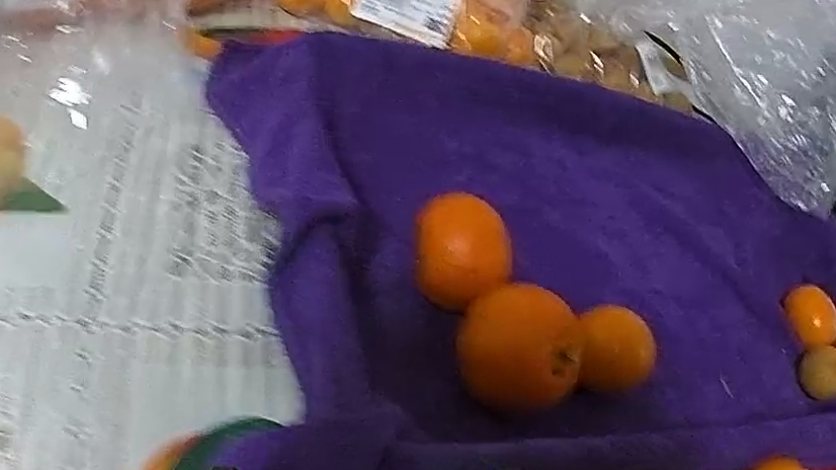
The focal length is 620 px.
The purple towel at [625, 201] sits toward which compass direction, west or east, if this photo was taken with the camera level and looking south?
west
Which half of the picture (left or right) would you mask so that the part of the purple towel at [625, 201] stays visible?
left
